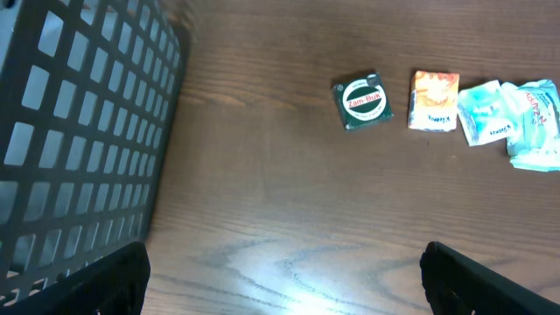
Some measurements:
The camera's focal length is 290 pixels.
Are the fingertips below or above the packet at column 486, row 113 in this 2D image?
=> below
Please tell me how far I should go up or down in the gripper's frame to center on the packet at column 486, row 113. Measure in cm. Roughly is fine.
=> 3 cm down
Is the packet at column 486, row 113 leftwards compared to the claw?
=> no
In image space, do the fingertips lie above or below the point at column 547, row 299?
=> above
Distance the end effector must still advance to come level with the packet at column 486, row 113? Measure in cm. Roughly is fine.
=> 27 cm
